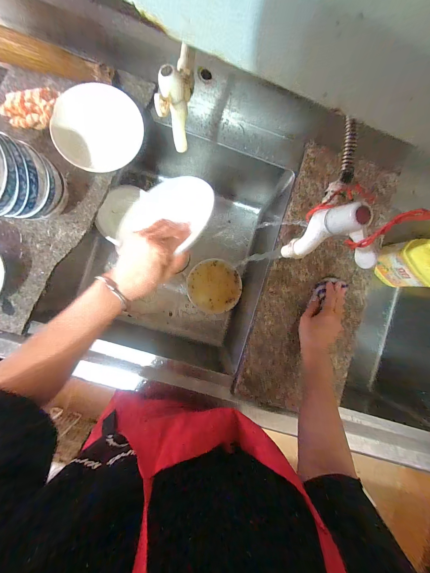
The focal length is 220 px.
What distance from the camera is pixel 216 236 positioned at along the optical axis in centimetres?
72.3

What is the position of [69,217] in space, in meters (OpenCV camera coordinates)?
(-0.299, -0.143, 0.456)

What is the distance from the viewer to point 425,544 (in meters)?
1.02

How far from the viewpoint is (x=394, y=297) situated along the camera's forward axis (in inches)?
27.23

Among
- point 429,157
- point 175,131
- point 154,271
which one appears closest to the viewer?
point 154,271

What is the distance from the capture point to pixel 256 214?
0.72 meters

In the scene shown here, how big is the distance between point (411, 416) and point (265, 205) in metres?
0.72

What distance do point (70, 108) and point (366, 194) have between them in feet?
2.12

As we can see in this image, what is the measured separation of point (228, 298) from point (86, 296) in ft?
1.52

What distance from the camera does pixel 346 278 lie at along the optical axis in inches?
19.37

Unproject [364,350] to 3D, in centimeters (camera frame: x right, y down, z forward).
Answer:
(50.6, 21.7, 74.8)

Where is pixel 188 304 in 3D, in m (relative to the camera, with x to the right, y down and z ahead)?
(-0.083, 0.058, 0.706)

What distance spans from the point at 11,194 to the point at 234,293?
536mm

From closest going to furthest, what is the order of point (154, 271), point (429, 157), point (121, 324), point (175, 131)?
1. point (154, 271)
2. point (175, 131)
3. point (429, 157)
4. point (121, 324)

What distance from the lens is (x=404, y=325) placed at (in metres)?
0.66

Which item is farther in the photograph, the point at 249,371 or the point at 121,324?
the point at 121,324

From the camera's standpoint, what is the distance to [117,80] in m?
0.46

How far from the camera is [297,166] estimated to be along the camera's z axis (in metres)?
0.51

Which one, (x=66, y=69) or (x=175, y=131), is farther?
(x=66, y=69)

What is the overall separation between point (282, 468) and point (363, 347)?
2.224ft

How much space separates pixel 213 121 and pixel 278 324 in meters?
0.48

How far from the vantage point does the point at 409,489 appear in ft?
3.33

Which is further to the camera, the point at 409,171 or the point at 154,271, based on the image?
the point at 409,171
